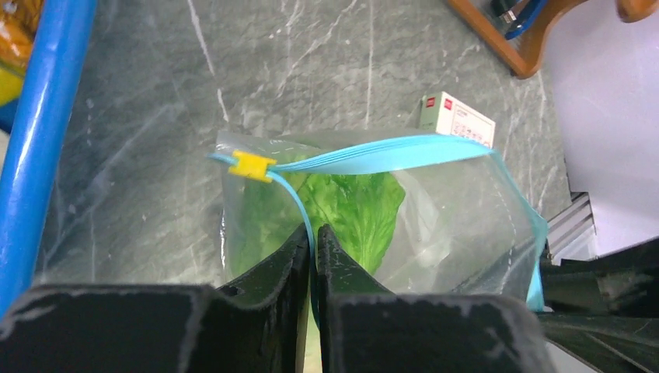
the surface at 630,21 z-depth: 43.0 centimetres
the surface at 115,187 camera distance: 26.6 centimetres
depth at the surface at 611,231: 65.7 centimetres
